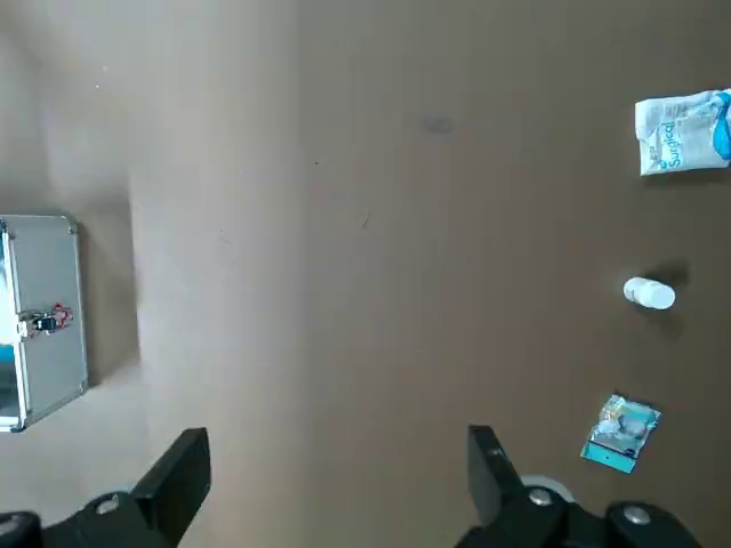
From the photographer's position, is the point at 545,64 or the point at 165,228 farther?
the point at 165,228

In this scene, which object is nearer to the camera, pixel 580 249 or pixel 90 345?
pixel 580 249

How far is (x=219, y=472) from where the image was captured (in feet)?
2.098

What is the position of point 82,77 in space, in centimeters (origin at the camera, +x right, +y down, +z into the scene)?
(-36.5, -25.6, 56.3)

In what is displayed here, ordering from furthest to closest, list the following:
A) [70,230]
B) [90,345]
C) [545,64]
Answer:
[90,345]
[70,230]
[545,64]

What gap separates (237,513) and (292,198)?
46.8 cm

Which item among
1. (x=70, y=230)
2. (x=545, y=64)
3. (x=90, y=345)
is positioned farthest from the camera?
(x=90, y=345)

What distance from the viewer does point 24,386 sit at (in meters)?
0.505

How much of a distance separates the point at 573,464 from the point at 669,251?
0.316 metres

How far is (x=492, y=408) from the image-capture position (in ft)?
1.992

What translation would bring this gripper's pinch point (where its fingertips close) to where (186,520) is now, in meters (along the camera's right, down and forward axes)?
(-0.041, 0.012, -0.036)

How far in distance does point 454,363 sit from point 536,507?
0.519m

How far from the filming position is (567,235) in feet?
1.868

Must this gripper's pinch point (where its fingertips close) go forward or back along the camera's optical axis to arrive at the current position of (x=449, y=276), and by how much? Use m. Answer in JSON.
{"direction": "forward", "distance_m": 0.427}

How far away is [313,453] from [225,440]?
128 mm

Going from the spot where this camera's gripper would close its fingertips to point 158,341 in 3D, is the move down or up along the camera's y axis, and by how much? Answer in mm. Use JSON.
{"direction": "down", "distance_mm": 37}

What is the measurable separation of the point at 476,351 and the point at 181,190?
448 mm

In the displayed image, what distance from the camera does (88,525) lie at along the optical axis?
0.294 feet

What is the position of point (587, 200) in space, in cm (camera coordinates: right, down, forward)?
(28.2, -9.7, 56.2)

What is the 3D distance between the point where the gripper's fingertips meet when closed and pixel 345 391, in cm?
46.9

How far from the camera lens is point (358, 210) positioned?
1.884 ft

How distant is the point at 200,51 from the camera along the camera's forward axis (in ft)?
1.810

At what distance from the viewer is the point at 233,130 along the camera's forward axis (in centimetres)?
56.5

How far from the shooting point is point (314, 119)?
0.558 metres

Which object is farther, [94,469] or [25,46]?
[94,469]

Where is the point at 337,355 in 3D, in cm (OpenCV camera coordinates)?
(-4.0, 10.9, 60.5)

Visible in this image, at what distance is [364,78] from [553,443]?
55.1 centimetres
